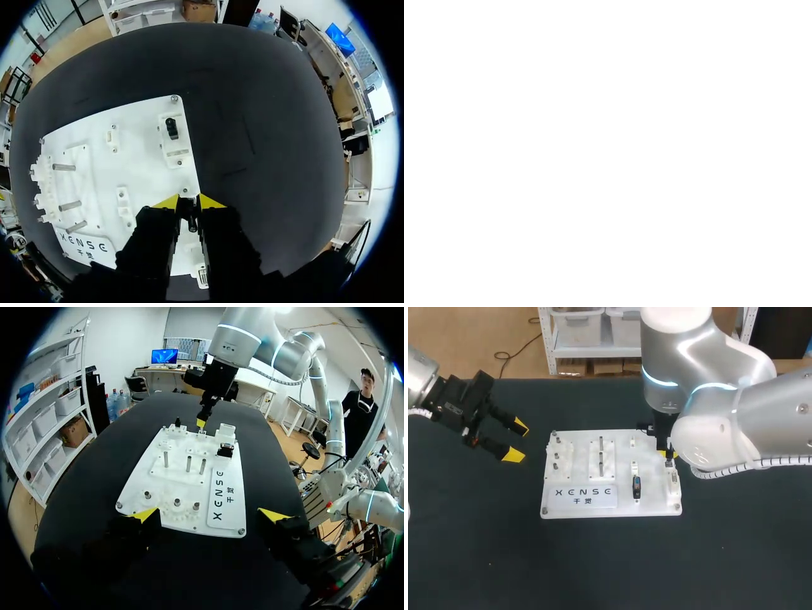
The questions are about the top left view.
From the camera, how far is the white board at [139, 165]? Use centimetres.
14.6 cm

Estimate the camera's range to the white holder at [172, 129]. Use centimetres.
11.6 cm

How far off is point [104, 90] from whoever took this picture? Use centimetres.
16.4 cm

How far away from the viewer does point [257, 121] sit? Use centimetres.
17.8 cm

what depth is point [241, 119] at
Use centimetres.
17.5 cm

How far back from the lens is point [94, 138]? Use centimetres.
14.5 cm

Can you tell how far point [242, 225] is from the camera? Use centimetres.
15.1 cm

